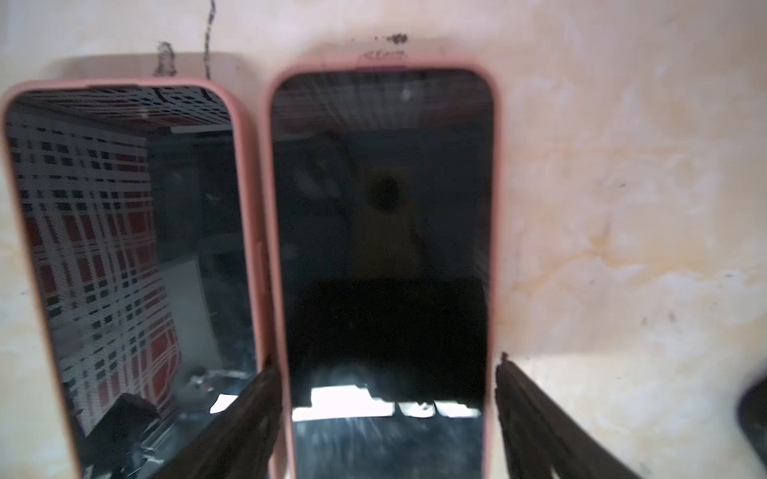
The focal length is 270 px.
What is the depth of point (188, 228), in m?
0.089
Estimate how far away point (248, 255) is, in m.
0.088
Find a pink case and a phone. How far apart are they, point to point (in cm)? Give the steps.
Pink case: at (422, 54), depth ≈ 9.3 cm
Phone: at (379, 168), depth ≈ 8.7 cm
Offset across the image ≈ 4.1 cm
Depth offset = 9.3 - 8.7 = 0.6 cm
Distance = √(offset across the image² + depth offset²) = √(4.1² + 0.6²) = 4.1 cm
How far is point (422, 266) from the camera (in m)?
0.091
